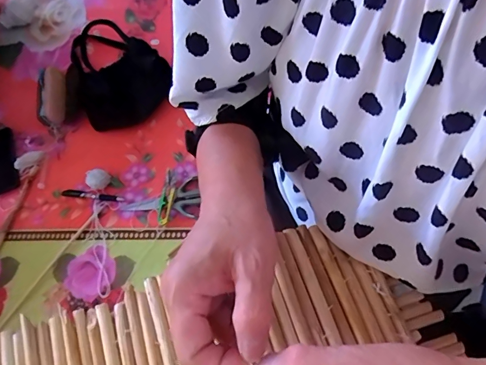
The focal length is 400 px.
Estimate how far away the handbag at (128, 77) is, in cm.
92.5
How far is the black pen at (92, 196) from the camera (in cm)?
82.6
